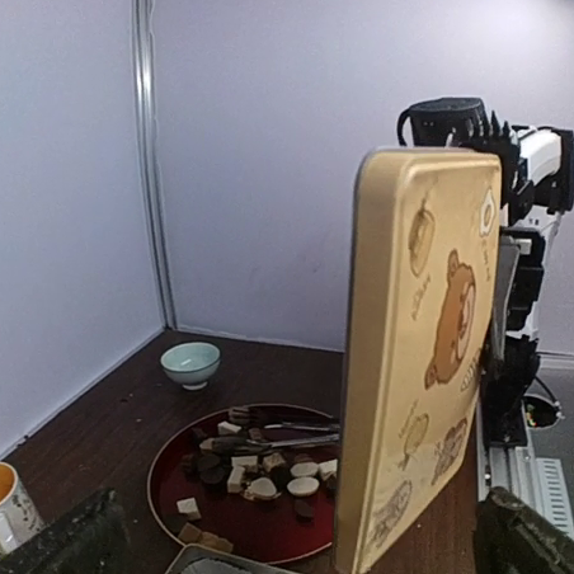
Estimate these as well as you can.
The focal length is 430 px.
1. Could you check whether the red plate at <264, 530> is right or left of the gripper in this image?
Left.
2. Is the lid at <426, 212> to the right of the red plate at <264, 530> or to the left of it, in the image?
Right.
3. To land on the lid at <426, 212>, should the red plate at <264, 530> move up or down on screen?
Up.
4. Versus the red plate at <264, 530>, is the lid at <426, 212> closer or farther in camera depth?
Closer.
